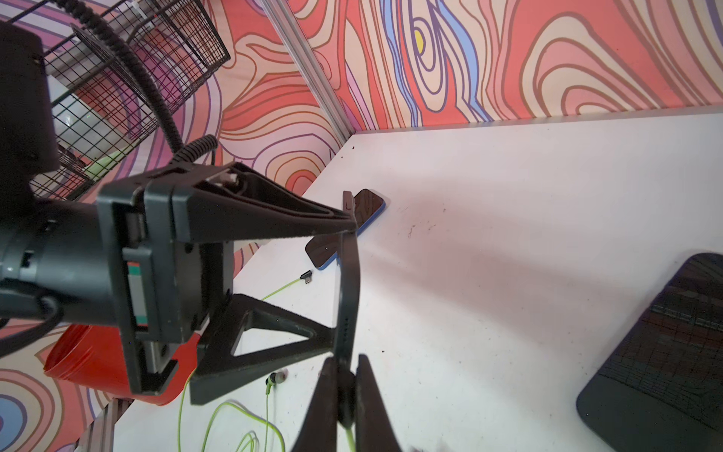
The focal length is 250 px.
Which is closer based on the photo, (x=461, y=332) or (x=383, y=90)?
(x=461, y=332)

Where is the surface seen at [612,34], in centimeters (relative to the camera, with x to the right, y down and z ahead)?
(28.9, -19.5, 27.8)

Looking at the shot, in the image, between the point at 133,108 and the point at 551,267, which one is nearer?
the point at 551,267

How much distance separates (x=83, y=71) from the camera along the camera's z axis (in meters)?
0.351

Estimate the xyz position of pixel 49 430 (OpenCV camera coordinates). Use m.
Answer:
(-0.505, 0.324, 0.426)

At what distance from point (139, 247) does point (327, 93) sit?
61.0 cm

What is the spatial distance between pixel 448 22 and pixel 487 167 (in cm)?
20.8

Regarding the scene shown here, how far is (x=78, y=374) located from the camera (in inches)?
12.57

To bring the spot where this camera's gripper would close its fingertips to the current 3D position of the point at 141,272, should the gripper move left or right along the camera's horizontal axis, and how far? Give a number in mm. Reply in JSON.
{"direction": "left", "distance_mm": 90}

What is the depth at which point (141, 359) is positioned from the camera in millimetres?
127

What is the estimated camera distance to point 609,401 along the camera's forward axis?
16.9 centimetres

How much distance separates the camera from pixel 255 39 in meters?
0.524

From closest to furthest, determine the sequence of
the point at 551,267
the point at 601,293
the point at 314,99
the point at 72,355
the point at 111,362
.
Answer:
the point at 601,293 < the point at 551,267 < the point at 72,355 < the point at 111,362 < the point at 314,99

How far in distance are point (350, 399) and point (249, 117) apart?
0.578 meters

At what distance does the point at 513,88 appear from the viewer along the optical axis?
37.4cm

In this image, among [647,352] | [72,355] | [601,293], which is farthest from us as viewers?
[72,355]

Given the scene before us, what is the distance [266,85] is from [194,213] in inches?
21.35

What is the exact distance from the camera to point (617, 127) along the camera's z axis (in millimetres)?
291

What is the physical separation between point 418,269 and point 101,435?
591 mm

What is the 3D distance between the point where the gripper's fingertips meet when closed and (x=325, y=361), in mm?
12

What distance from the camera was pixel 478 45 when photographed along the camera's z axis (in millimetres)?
367

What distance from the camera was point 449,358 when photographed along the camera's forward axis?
0.235 metres

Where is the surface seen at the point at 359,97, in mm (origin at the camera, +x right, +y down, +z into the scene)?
(25, -280, 592)

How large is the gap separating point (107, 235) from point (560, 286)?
12.43 inches

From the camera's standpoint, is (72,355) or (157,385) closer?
(157,385)

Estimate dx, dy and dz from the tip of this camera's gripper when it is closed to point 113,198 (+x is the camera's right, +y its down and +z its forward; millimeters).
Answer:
(-94, -61, 5)

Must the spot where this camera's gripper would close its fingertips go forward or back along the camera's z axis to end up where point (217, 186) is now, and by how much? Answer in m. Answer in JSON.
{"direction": "forward", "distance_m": 0.024}
